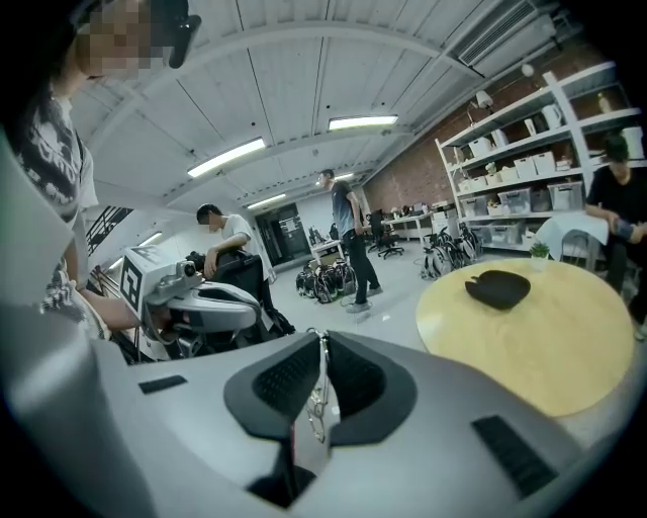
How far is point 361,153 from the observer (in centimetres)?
369.6

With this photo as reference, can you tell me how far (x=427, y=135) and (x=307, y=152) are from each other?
8.829 ft

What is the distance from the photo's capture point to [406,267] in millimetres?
2470

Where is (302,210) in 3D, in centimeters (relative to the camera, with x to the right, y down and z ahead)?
(-60.7, -142.2, 469.8)

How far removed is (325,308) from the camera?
210.1 centimetres

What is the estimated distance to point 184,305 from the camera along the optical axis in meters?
0.131

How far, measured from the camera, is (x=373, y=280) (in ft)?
6.310

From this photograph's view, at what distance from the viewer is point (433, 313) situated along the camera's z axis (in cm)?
33.2

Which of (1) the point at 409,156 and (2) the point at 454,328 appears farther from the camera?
(1) the point at 409,156

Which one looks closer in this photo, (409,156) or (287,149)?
(287,149)

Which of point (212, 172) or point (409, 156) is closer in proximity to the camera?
point (212, 172)

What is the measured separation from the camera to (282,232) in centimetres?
481.6

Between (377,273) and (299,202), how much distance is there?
130.61 inches

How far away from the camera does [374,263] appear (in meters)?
3.292

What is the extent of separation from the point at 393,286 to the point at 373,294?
322 mm

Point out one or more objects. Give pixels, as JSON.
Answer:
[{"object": "dark glasses case", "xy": [498, 287]}, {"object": "round yellow table", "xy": [546, 348]}]

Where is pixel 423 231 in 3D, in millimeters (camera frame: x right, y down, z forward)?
(2674, -654, 3591)

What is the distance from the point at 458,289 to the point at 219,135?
9.555ft
